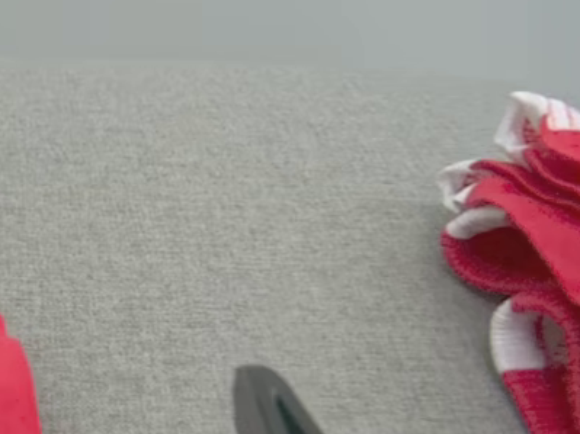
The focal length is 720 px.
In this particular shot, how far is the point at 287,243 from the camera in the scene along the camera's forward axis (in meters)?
0.227

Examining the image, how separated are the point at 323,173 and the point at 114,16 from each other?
0.374 metres

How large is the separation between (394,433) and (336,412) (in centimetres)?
1.4

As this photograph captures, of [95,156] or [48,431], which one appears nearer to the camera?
[48,431]

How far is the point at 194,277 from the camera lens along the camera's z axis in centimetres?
20.3

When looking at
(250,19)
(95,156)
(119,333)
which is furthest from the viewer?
(250,19)

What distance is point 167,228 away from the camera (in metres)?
0.217

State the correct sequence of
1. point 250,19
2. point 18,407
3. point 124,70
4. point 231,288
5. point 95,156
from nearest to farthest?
point 18,407 < point 231,288 < point 95,156 < point 124,70 < point 250,19

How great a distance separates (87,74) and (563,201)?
17.0cm

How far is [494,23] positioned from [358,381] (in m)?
0.550

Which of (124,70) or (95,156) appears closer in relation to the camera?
(95,156)

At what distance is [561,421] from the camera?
0.635 ft

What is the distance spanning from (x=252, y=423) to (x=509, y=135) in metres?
0.163

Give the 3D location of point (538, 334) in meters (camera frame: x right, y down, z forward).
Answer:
(0.062, 0.031, 0.209)

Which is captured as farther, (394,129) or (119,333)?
(394,129)

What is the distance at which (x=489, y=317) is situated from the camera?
22.6 centimetres

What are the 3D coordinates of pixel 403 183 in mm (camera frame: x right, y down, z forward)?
(37, -10, 273)

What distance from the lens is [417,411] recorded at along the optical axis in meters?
0.189

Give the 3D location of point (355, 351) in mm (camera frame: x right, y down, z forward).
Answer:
(17, 35, 198)

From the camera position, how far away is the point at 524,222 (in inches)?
8.05

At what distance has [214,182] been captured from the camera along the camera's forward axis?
0.244m

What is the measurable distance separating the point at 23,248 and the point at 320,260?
0.286 feet

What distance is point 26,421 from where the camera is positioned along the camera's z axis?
0.131 m
